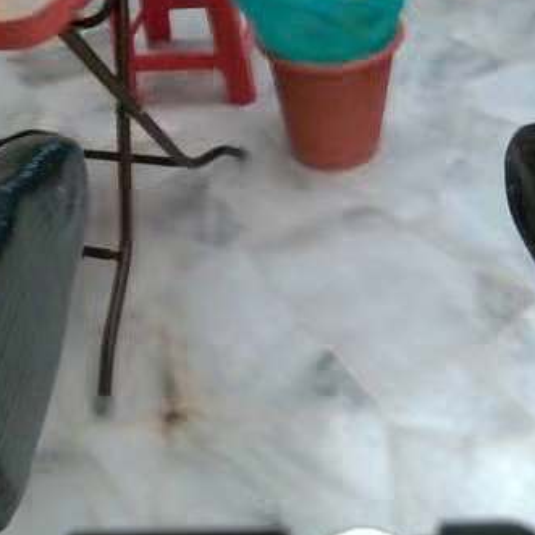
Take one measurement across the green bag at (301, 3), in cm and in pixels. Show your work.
Actual size ≈ 31.0 cm
Edges: (236, 3), (403, 3)
Apparent size = 403 - 236 = 167 px
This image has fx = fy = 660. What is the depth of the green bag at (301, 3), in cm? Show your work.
Depth = focal length · actual size / apparent size = 660 · 31.0 / 167 = 122.5 cm
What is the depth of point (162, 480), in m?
0.901
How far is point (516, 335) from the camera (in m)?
0.999
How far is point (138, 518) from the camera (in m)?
0.867
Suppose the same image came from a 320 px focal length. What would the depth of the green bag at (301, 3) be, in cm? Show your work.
Depth = focal length · actual size / apparent size = 320 · 31.0 / 167 = 59.4 cm
